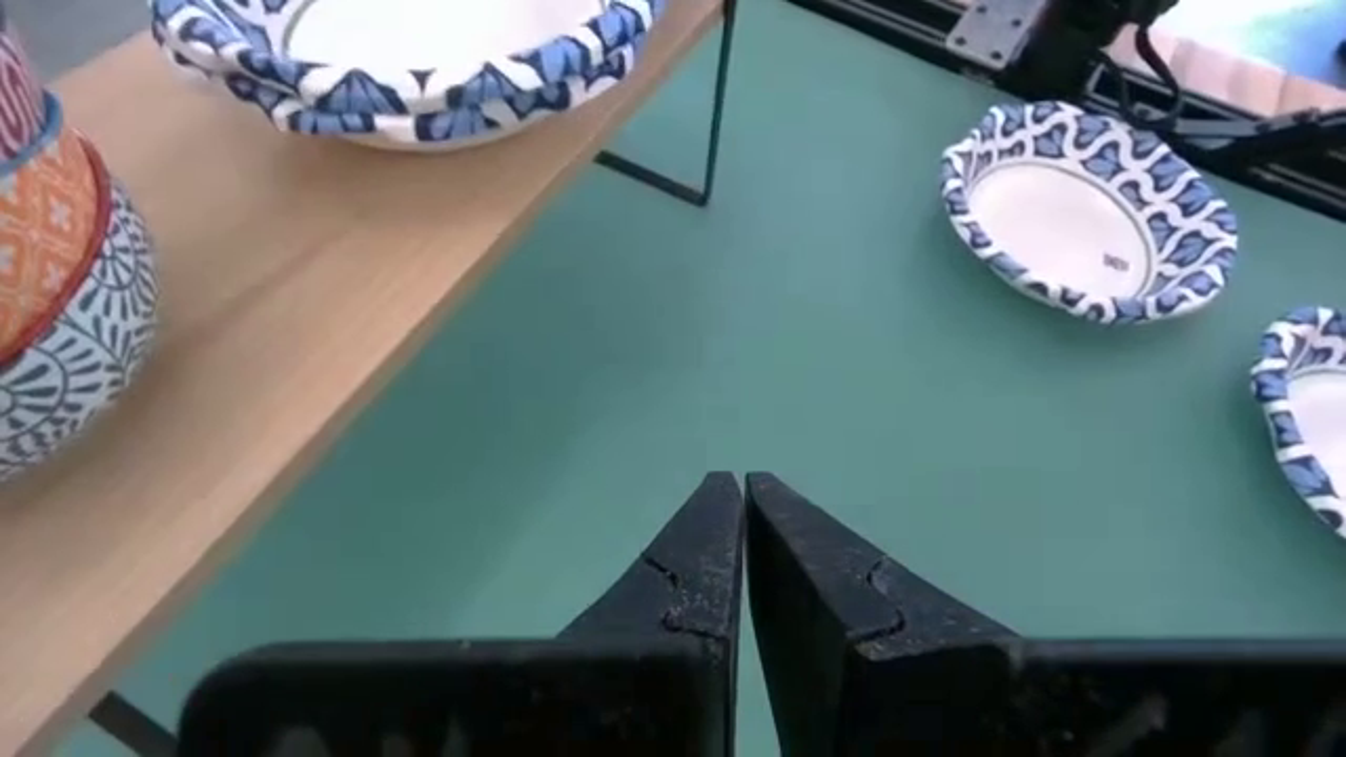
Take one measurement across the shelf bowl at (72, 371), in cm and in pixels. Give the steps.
Physical size ~ 7.1 cm
Edge pixels: (36, 464), (129, 205)
Size in the image = sqrt((129 - 36)**2 + (464 - 205)**2) = 275 px
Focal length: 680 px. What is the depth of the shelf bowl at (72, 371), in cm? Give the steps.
Depth = focal length * physical size / size in the image = 680 * 7.1 / 275 = 17.6 cm
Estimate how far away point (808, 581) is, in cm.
7.0
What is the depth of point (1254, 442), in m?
0.410
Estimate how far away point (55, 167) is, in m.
0.155
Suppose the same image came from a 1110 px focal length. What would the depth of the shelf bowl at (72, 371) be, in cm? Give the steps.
Depth = focal length * physical size / size in the image = 1110 * 7.1 / 275 = 28.7 cm
